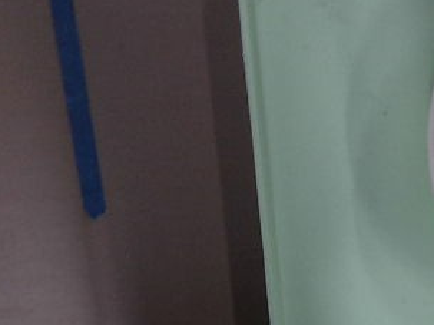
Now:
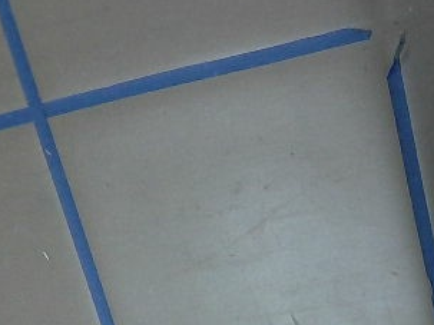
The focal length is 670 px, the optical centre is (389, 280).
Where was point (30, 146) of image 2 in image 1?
out of view
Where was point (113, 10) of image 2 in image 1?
out of view
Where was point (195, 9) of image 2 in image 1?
out of view
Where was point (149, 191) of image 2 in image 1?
out of view
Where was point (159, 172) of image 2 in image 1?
out of view
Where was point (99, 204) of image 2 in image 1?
out of view
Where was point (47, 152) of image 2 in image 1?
out of view
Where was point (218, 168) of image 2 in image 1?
out of view
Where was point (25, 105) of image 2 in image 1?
out of view
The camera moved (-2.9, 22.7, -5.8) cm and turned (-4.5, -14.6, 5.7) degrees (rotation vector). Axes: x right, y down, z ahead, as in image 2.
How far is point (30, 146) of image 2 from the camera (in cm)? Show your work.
In image 1: out of view, so can't triangulate
Depth ≈ 45.2 cm
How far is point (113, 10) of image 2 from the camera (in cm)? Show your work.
In image 1: out of view, so can't triangulate
Depth ≈ 42.8 cm
